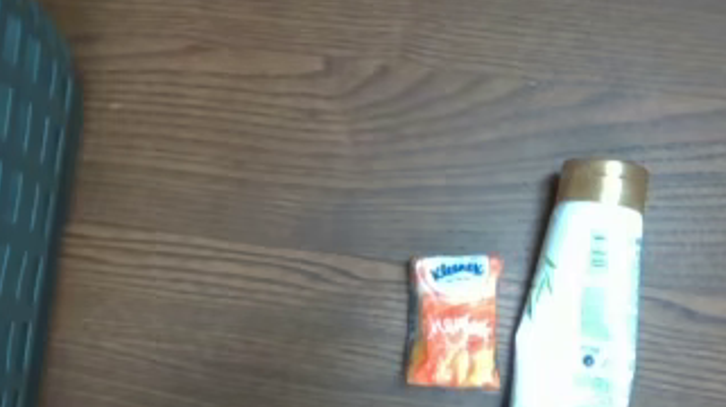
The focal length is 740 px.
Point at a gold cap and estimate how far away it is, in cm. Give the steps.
Position in the image: (595, 179)
Opposite edges: (563, 176), (645, 188)
Size in the image = √((645 − 563)² + (188 − 176)²) = 83 px
Actual size ≈ 4.6 cm
Depth = focal length × actual size ÷ size in the image = 740 × 4.6 ÷ 83 = 41.0 cm
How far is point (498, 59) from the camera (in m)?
0.46
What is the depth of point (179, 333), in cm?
44.2
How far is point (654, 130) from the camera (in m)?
0.45
